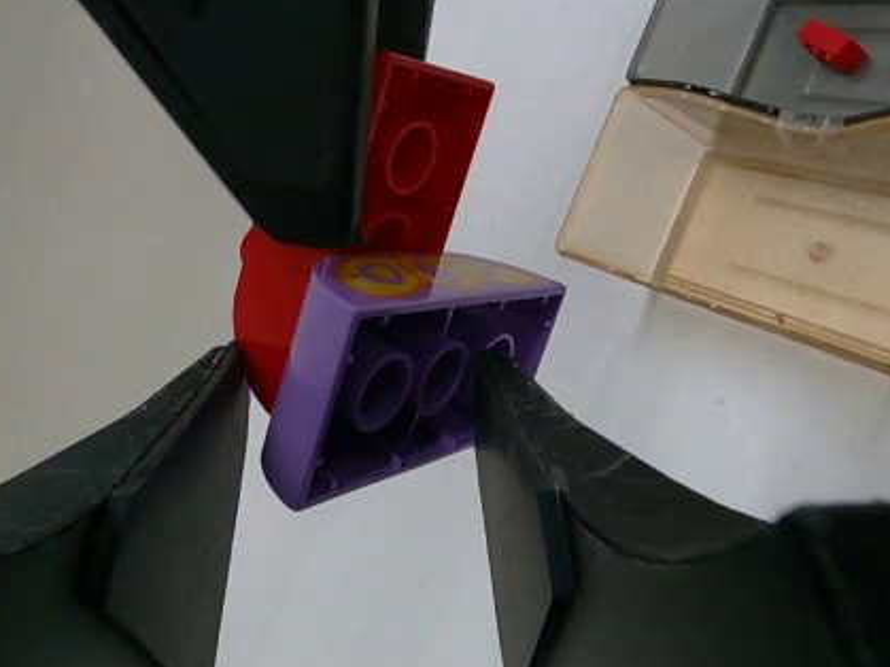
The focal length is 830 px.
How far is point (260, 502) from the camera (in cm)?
63.5
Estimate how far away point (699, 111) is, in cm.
35.1
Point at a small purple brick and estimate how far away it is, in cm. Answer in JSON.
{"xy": [391, 334], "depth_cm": 11.9}
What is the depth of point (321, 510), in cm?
56.6
